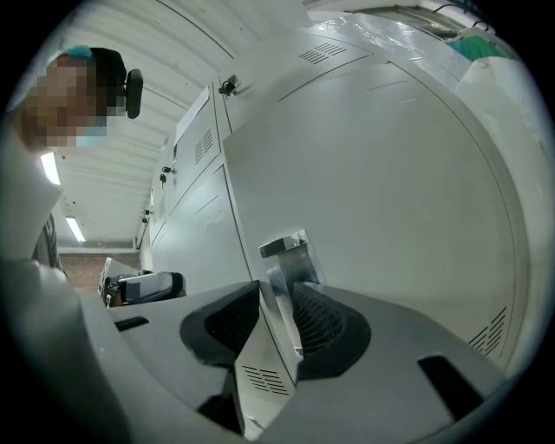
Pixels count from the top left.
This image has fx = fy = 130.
Measured in 3D, the distance from the surface at [177, 199] to the metal latch plate near [285, 246] is 13 inches.
The depth gap between the metal latch plate near [285, 246] and the farther surface at [226, 206] is 3 inches.
Of the surface at [305, 329] and the surface at [233, 241], nearest the camera position is the surface at [305, 329].
Between the surface at [259, 101] and the surface at [226, 206], the distance is 7 inches.
The surface at [174, 197] appears at a camera distance of 12 inches.
Taking depth into account, the surface at [225, 252] and the surface at [233, 241] are 1 inch apart.
Comparing the surface at [177, 199] and the surface at [225, 252], the smaller distance from the camera belongs to the surface at [225, 252].
